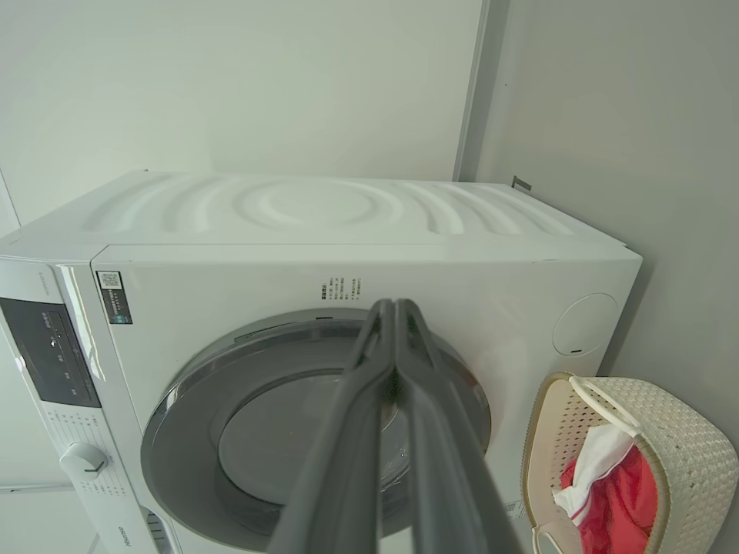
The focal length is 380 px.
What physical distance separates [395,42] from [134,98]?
19.02 inches

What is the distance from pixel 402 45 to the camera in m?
0.701

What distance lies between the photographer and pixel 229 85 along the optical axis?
0.691 m

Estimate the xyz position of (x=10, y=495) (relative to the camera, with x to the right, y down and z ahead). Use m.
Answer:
(-0.958, 0.585, 0.984)

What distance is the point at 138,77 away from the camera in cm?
66.5

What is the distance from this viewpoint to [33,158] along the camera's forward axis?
2.277 ft

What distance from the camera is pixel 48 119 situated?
0.667 metres

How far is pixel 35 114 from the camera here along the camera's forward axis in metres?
0.663

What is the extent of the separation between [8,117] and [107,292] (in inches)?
24.65

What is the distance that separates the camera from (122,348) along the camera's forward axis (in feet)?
1.118

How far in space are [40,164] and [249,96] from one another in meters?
0.408

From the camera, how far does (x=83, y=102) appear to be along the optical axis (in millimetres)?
667

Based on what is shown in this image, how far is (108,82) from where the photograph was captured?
66.2cm

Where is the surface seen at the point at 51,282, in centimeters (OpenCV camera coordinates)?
(-26.4, 0.5, 31.5)

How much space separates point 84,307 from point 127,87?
53.2 centimetres

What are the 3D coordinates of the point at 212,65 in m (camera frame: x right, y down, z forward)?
(-0.282, -0.380, 0.675)

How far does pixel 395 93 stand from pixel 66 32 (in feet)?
1.912

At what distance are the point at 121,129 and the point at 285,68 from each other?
321 mm
